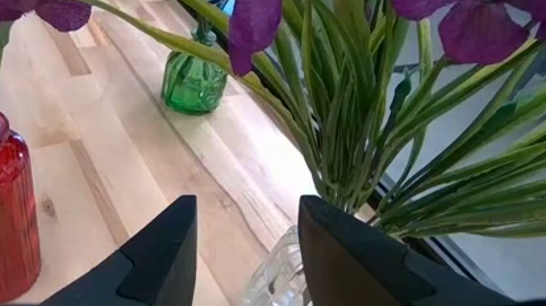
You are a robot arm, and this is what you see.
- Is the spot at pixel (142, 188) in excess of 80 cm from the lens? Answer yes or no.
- No.
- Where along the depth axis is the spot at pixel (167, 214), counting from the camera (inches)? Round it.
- 3 in.
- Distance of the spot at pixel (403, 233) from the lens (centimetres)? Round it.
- 19 cm.
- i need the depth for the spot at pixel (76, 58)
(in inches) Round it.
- 18 in.
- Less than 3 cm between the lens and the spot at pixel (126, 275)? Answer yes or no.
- No.
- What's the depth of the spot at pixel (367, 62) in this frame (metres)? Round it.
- 0.14 m.
